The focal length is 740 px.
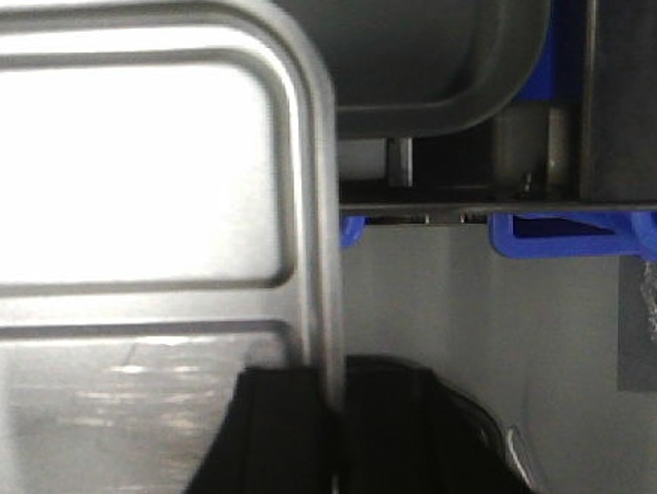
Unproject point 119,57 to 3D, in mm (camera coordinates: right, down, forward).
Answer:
(-33, -30, 118)

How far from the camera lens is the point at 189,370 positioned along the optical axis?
122 mm

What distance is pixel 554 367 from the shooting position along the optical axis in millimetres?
1090

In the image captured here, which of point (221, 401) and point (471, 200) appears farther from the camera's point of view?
point (471, 200)

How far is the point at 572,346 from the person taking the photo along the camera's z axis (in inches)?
42.87

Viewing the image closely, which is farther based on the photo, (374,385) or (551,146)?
(551,146)

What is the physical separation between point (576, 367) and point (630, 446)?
14.3 centimetres

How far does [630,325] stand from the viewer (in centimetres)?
108.0

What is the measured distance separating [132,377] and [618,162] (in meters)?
0.176

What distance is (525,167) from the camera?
0.255 meters

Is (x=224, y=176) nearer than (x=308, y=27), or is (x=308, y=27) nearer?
(x=224, y=176)

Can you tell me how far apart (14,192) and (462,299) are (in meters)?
0.991

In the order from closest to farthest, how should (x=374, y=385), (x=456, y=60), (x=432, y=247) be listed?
(x=374, y=385) < (x=456, y=60) < (x=432, y=247)

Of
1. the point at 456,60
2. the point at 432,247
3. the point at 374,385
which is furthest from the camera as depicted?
the point at 432,247

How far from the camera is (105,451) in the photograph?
0.419 ft

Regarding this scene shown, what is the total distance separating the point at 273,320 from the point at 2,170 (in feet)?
0.166

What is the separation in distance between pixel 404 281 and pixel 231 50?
38.33 inches

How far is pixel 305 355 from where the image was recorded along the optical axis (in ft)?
0.398

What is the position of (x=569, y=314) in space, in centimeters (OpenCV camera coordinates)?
(34.6, 9.7, 107.8)

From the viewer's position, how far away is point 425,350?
109.3 centimetres

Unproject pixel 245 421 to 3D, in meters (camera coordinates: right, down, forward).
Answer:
(-0.011, 0.023, 0.099)

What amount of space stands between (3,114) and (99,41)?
2.0 centimetres

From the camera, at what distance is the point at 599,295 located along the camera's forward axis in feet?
3.515
